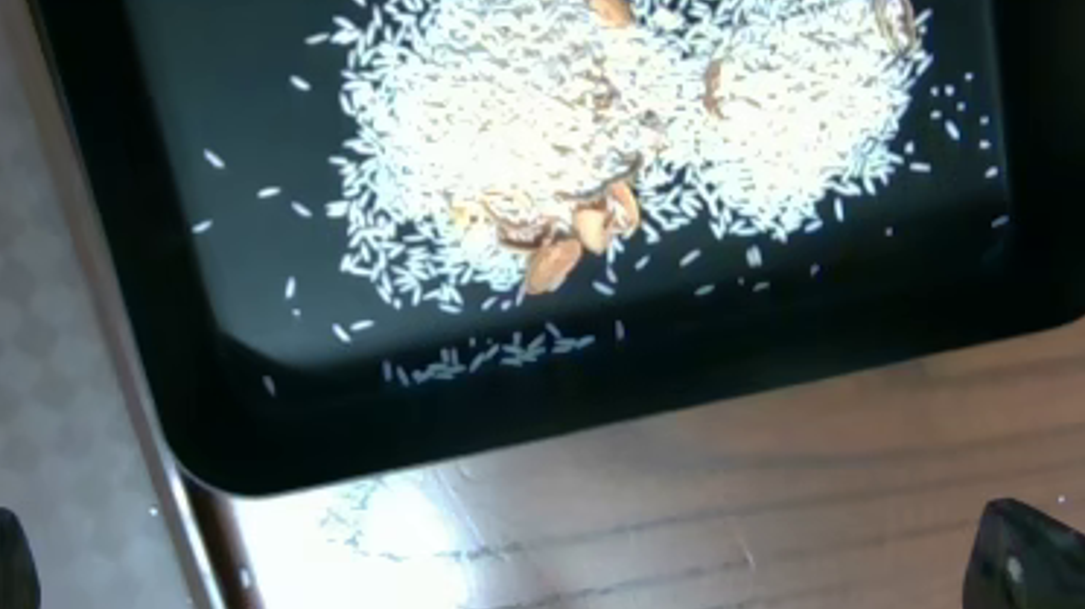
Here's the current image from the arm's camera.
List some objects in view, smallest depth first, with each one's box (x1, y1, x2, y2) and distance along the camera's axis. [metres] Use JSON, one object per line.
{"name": "brown nut", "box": [572, 204, 610, 256], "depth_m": 0.285}
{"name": "brown nut", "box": [607, 181, 642, 239], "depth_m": 0.285}
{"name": "brown nut", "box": [496, 221, 554, 251], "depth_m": 0.285}
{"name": "brown nut", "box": [525, 239, 583, 294], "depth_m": 0.290}

